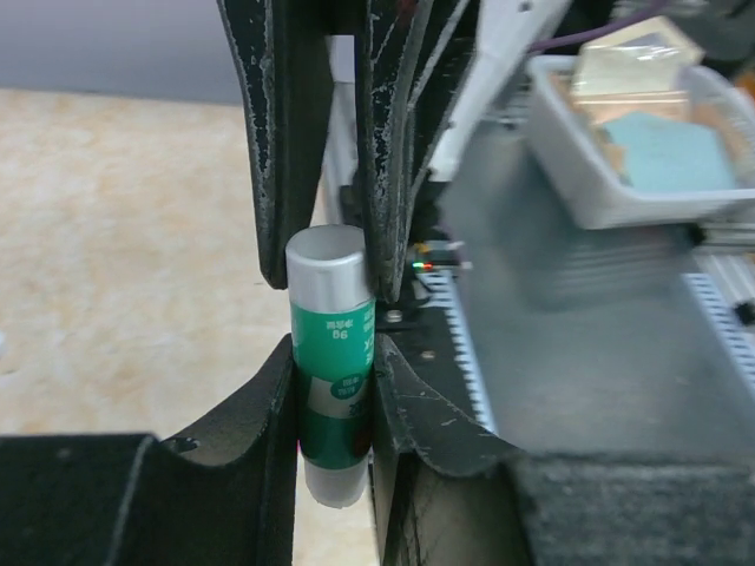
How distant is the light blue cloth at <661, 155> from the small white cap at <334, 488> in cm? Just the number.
76.4

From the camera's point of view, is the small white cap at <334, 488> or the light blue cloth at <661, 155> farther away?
light blue cloth

